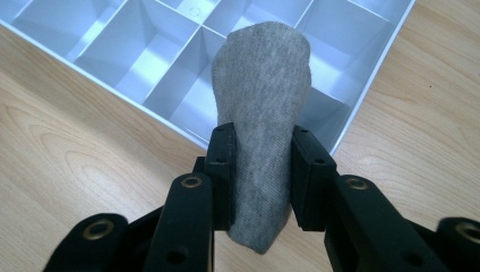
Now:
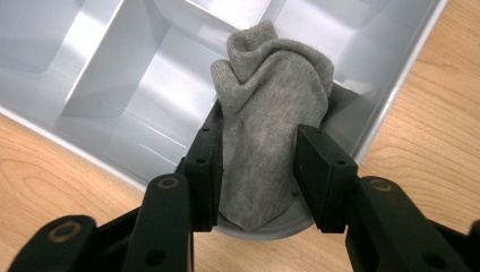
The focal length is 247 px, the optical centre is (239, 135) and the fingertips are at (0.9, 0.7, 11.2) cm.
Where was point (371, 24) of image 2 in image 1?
[351, 67]
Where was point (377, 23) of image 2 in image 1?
[354, 65]
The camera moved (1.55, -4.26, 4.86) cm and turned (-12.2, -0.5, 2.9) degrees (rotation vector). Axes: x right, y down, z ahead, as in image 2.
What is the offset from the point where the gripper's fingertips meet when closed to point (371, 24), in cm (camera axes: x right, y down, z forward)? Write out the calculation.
In image 1: (351, 67)
Lens distortion: small
Without the rotation = (351, 67) rotated by (12.2, 0.5, -2.9) degrees = (359, -1)
Disparity in y = -1 - 24 = -25 px
Pixels from centre = -1 - 135 = -136 px
Depth = (focal length · move down - pixels from centre · move ahead) / disparity = (247 · (-4.26) - (-136) · 4.86) / (-25) = (-1052.22 - (-660.96)) / (-25) = -391.26 / (-25) = 15.7 cm
Right of the camera = (x - centre x) · depth / focal length = (371 - 239) · 15.7 / 247 = 8.4 cm
Down from the camera = (y - centre y) · depth / focal length = (24 - 135) · 15.7 / 247 = -7.1 cm
From the fingertips = (right, down, depth) - fingertips = (8.4, -7.1, 15.7) - (0.9, 0.7, 11.2) = (7.5, -7.8, 4.5) cm
Between the fingers? no
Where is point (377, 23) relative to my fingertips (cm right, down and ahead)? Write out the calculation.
In image 1: (354, 65)
Lens distortion: small
Without the rotation = (354, 65) rotated by (12.2, 0.5, -2.9) degrees = (362, -4)
Disparity in y = -4 - 23 = -27 px
Pixels from centre = -4 - 135 = -139 px
Depth = (focal length · move down - pixels from centre · move ahead) / disparity = (247 · (-4.26) - (-139) · 4.86) / (-27) = (-1052.22 - (-675.54)) / (-27) = -376.68 / (-27) = 14.0 cm
Right of the camera ≈ 8.0 cm
Down from the camera ≈ -6.4 cm
From the fingertips = (right, down, depth) - fingertips = (8.0, -6.4, 14.0) - (0.9, 0.7, 11.2) = (7.1, -7.1, 2.8) cm
Between the fingers? no
